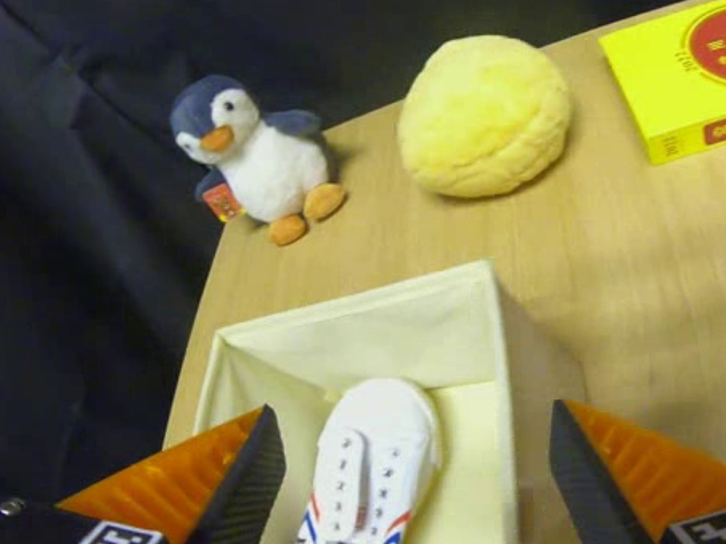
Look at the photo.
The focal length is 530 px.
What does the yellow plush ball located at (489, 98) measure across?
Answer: 14.7cm.
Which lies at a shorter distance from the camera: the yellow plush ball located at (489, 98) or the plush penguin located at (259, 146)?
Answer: The yellow plush ball.
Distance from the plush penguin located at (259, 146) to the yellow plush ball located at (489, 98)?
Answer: 26.5cm.
